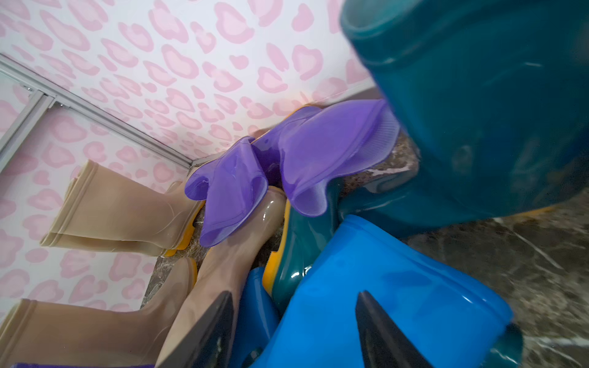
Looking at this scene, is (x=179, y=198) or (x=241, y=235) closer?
(x=241, y=235)

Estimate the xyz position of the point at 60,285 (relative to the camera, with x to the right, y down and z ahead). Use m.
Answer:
(-0.623, 0.252, 0.552)

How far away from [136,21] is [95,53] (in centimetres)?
16.6

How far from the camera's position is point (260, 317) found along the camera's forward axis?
309mm

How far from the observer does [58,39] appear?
1.394 feet

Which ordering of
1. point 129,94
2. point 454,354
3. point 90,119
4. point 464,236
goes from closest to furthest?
point 454,354 → point 464,236 → point 129,94 → point 90,119

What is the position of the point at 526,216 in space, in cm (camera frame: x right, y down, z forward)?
(26.3, 3.3, 23.0)

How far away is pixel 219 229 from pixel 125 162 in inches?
22.32

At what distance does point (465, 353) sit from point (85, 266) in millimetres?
856

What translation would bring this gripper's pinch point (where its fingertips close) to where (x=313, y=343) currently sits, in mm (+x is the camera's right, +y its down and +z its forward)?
(20, 90, 100)

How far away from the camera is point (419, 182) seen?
216 millimetres

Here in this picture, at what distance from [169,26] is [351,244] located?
1.472ft

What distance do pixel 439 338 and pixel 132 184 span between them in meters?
0.614

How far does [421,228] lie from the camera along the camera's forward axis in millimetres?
248

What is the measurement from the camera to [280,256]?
1.046ft

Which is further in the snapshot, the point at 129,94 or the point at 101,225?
the point at 129,94

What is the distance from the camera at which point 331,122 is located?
269 millimetres

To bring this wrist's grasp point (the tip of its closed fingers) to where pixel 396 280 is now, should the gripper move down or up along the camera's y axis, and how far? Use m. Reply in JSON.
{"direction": "down", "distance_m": 0.035}

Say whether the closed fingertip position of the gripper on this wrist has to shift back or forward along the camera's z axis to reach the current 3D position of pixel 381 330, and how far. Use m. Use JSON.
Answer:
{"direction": "back", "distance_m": 0.026}

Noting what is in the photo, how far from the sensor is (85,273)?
59.2 centimetres

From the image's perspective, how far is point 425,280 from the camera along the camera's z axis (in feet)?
0.611

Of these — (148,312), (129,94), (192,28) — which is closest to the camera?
(192,28)

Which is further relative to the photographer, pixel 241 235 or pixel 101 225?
pixel 101 225

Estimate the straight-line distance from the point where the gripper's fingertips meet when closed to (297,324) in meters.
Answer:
0.145

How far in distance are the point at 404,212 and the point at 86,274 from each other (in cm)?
83.6

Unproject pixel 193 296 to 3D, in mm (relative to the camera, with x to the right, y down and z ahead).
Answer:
(-150, 159, 313)

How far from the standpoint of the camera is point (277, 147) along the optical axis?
0.390 m
